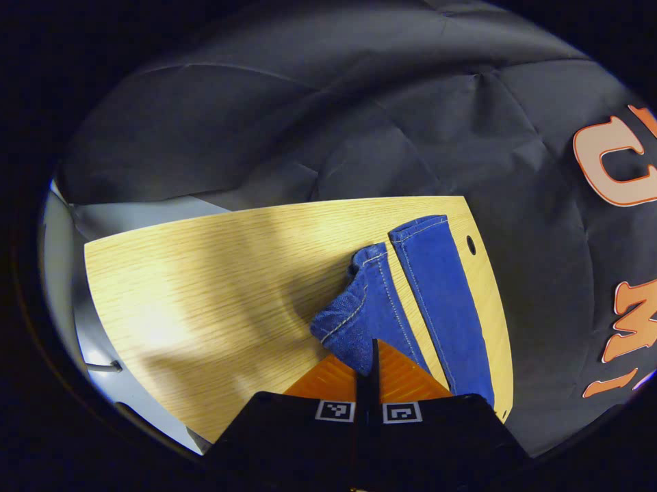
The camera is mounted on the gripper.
What's the difference between how far the spot at (413, 212) is and how far the spot at (291, 305) is from the camera?
1) 47.6 centimetres
2) 17.3 centimetres
3) 28.7 centimetres
2)
please estimate depth for the spot at (349, 203)
1) 13.9 centimetres
2) 26.5 centimetres
2)
Between the wooden table at (205, 287) and the spot at (207, 144), which is further from where the shot was taken?
1) the spot at (207, 144)
2) the wooden table at (205, 287)
1)
Need depth of the spot at (500, 142) from the camera.
1) 79.9 centimetres
2) 41.8 centimetres
2)
